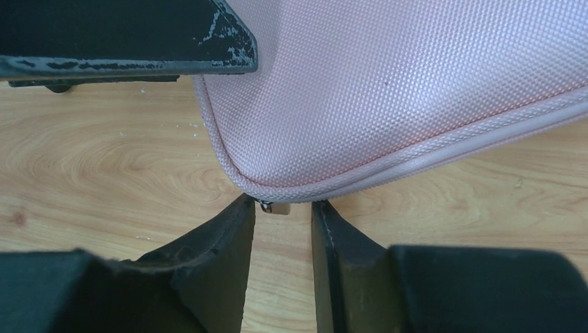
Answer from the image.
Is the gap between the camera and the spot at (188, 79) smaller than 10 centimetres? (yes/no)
no
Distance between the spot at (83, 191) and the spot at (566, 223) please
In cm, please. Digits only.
34.5
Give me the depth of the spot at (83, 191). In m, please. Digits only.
0.251
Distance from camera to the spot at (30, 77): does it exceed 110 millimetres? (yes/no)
no
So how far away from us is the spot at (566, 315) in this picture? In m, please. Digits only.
0.030
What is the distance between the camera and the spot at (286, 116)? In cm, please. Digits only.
11.0
